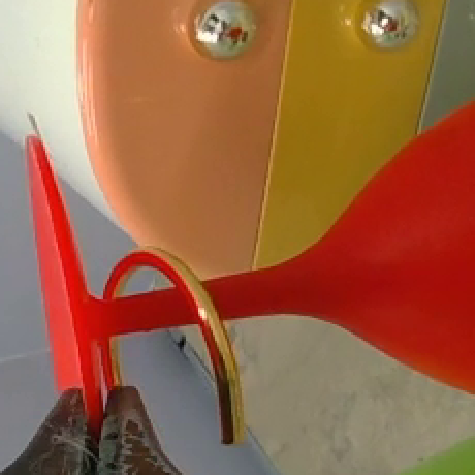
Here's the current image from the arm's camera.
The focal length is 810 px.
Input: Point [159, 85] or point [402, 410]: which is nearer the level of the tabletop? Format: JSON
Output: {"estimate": "point [402, 410]"}
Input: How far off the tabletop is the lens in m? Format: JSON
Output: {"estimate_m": 0.363}
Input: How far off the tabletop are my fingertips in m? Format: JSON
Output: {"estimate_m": 0.307}
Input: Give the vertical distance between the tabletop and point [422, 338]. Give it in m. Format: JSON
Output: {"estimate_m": 0.242}
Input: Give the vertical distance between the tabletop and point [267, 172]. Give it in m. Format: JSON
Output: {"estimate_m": 0.176}
